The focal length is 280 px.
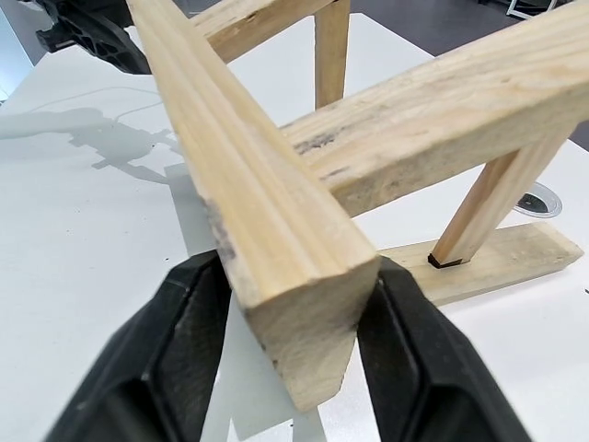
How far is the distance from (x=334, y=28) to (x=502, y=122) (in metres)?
0.149

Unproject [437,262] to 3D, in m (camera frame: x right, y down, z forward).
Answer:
(0.098, 0.018, 0.191)

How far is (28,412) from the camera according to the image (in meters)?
0.145

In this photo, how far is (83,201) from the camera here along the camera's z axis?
0.249 m

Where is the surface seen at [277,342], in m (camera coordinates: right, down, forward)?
(-0.004, 0.027, 0.071)

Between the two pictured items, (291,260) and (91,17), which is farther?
(91,17)

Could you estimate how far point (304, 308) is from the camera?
6.5 centimetres

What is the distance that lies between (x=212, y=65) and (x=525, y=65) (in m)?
0.107

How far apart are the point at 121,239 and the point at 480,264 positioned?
26.6cm

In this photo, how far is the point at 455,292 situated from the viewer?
18.4 cm

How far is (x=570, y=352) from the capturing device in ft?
0.546

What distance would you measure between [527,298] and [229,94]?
0.741ft

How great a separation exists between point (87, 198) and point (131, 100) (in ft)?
0.643

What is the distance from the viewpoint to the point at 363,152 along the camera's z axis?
8.2cm

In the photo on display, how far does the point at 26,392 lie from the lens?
0.151 metres

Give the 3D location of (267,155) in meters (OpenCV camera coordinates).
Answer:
(-0.007, -0.023, 0.078)

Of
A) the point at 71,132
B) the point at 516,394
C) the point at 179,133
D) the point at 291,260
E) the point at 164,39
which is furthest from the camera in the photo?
the point at 71,132

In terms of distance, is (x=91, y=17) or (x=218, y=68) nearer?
(x=218, y=68)

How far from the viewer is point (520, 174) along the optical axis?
13.1cm

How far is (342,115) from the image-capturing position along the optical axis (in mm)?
93

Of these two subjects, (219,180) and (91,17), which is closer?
(219,180)

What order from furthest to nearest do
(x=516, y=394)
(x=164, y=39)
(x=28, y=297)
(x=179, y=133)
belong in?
(x=28, y=297) > (x=516, y=394) > (x=164, y=39) > (x=179, y=133)

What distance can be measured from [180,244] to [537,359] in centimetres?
24.9
